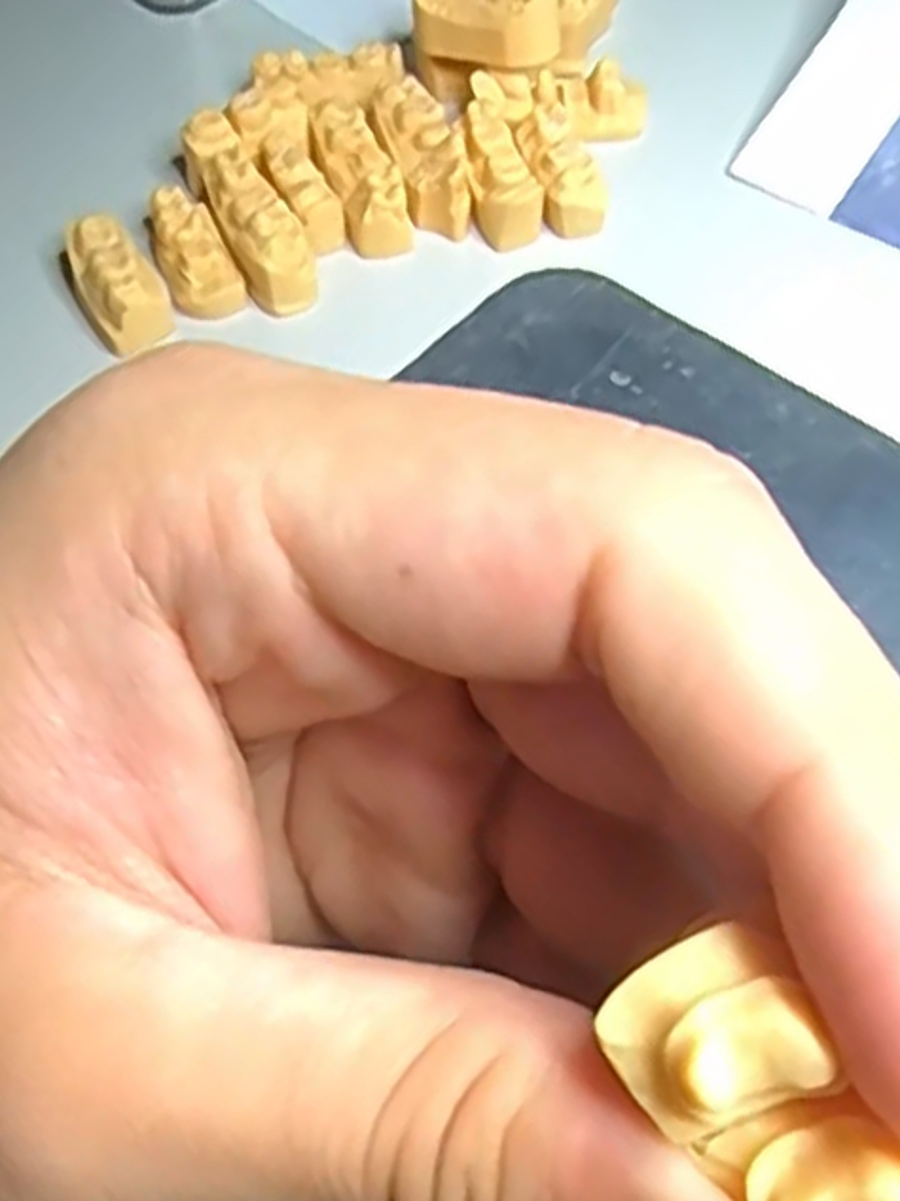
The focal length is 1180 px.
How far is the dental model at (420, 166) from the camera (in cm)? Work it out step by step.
Endpoints: (392, 81), (459, 241)
Physical span ≈ 4.3 cm
Apparent span = √((459 − 392)² + (241 − 81)²) = 173 px
Depth = focal length × physical span ÷ apparent span = 1180 × 4.3 ÷ 173 = 29.3 cm
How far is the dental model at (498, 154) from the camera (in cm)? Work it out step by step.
Endpoints: (482, 71), (507, 252)
Physical span ≈ 4.5 cm
Apparent span = √((507 − 482)² + (252 − 71)²) = 183 px
Depth = focal length × physical span ÷ apparent span = 1180 × 4.5 ÷ 183 = 29.0 cm
